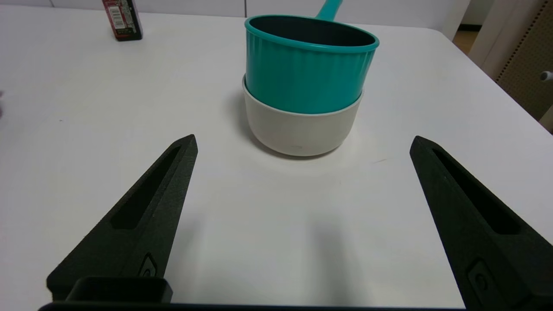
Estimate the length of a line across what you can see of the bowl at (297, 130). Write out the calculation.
Actual span ~ 9.4 cm
Edge pixels: (247, 117), (351, 126)
Span in pixels = sqrt((351 - 247)**2 + (126 - 117)**2) = 104 px
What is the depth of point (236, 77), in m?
0.387
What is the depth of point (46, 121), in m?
0.293
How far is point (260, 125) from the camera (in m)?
0.241
